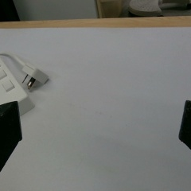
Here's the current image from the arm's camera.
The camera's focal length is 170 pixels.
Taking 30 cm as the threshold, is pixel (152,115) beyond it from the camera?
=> nope
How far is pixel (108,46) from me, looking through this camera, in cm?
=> 34 cm
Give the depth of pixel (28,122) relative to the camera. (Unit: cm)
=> 24 cm
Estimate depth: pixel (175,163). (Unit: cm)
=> 17 cm
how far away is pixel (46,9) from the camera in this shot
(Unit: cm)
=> 151 cm
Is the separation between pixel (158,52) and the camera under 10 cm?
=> nope
